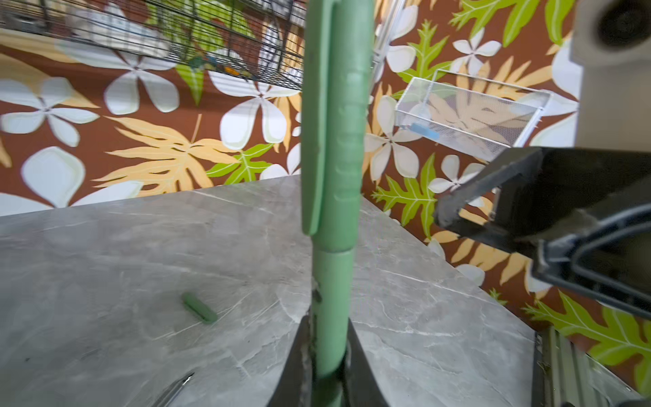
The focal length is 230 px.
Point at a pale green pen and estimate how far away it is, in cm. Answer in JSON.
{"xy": [340, 20], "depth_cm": 4.5}
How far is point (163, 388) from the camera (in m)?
0.254
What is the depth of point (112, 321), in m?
0.288
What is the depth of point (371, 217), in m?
0.700
